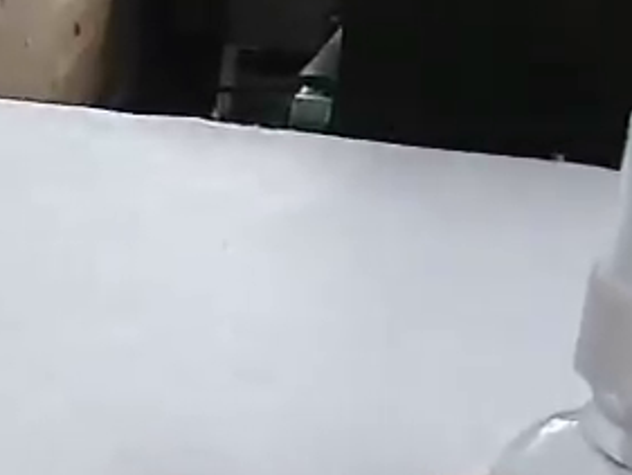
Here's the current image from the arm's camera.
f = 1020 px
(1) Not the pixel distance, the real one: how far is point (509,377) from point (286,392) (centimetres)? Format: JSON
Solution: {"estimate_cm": 7.2}
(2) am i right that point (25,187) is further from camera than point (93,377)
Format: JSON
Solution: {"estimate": true}
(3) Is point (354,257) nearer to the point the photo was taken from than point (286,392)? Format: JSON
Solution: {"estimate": false}
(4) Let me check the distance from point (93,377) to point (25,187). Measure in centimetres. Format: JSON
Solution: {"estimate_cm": 9.4}
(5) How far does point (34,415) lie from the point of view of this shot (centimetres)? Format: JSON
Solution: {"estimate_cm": 27.9}
